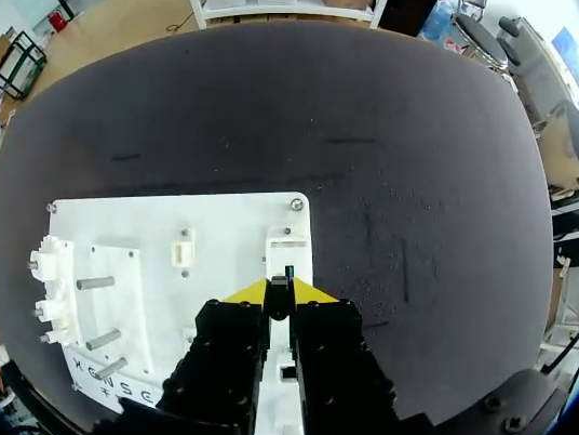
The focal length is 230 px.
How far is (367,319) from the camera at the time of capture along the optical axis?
0.168m

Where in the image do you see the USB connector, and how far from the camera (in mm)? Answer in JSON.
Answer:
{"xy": [278, 301], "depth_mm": 100}

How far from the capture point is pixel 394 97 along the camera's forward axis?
19.5 cm

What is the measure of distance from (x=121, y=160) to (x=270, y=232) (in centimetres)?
16.5

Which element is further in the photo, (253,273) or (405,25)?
(405,25)

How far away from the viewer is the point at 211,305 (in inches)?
3.08

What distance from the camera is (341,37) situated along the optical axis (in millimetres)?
205

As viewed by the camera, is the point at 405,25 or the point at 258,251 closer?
the point at 258,251

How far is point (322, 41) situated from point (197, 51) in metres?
0.146

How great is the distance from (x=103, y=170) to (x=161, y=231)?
0.107m

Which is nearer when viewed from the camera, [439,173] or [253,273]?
[253,273]

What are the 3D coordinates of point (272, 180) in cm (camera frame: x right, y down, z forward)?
(-1.3, -2.9, 17.9)

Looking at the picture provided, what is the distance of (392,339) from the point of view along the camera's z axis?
16.6 centimetres

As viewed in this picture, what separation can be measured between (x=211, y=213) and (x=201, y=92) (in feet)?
0.405

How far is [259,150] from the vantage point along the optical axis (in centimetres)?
18.2

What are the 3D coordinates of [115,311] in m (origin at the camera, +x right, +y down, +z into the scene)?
(-0.152, 0.086, 0.145)

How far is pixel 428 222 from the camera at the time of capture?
0.589 feet

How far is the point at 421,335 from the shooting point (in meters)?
0.166
